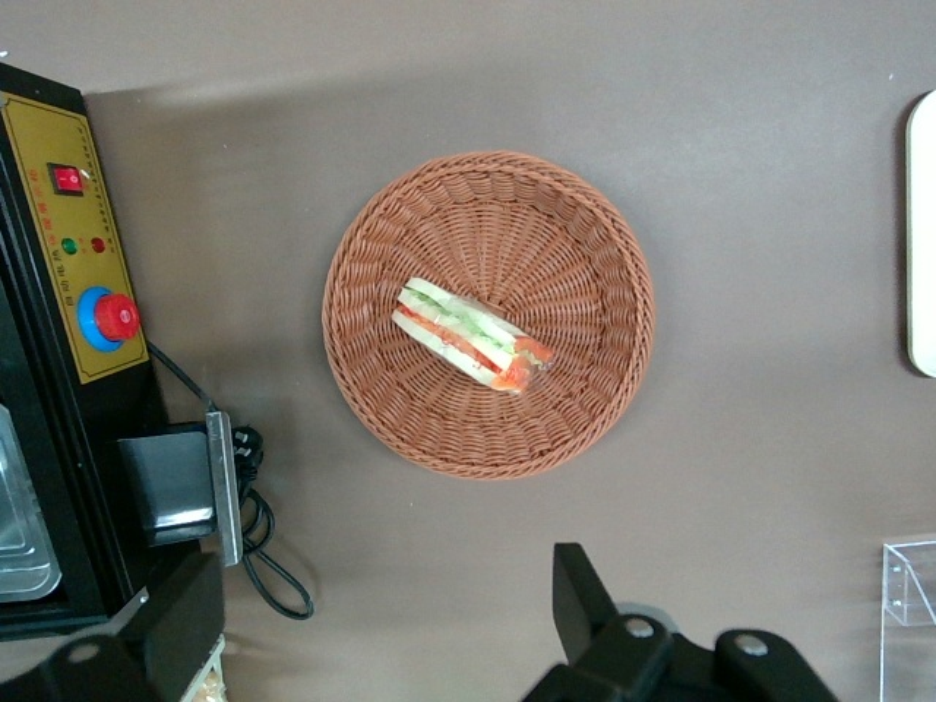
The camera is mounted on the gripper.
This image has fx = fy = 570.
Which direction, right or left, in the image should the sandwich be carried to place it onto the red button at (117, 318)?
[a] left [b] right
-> [a] left
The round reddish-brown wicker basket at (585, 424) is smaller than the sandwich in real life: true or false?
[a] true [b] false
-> [b] false
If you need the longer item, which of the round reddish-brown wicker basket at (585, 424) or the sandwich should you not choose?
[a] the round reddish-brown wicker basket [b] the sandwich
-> [b] the sandwich
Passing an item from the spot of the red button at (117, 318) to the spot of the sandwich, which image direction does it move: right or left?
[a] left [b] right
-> [b] right
